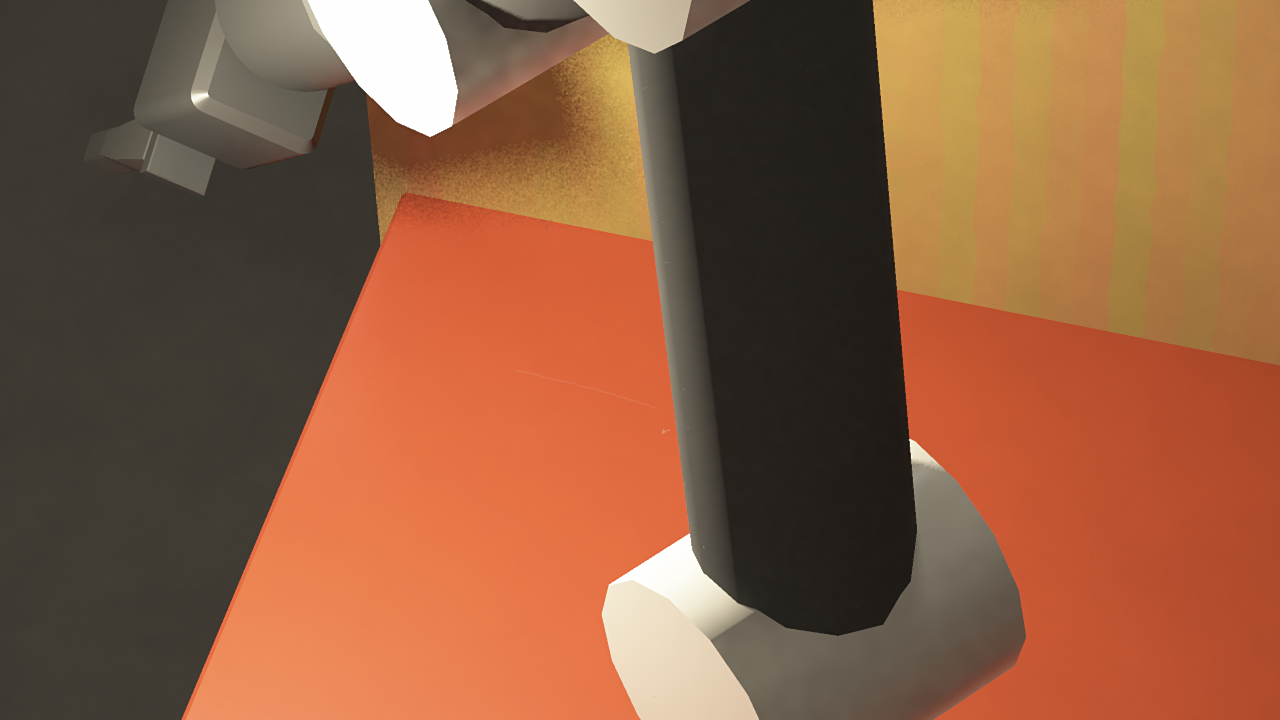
Question: Report the depth value at the surface at [798, 423]. Report lengths in feet. Tell me briefly.
Answer: Approximately 5.1 feet.

Question: What depth does the camera see the surface at [777, 58] at, in feet? Tell me briefly.
Answer: Looks like 4.8 feet.

Question: Looking at this photo, what's the depth of the surface at [185, 28], in feet? Answer in a sentence.
Answer: It's 5.8 feet away.

Question: Next: depth of the surface at [1118, 638] minus depth of the surface at [740, 619]. Report lengths in feet. Tell me briefly.
Answer: Close to 0.9 feet.

Question: Tell me if the surface at [756, 217] is beyond 9.8 feet from the camera.
Answer: No.

Question: What's the camera's distance to the surface at [680, 246], in feet? Tell me briefly.
Answer: 5.0 feet from the camera.

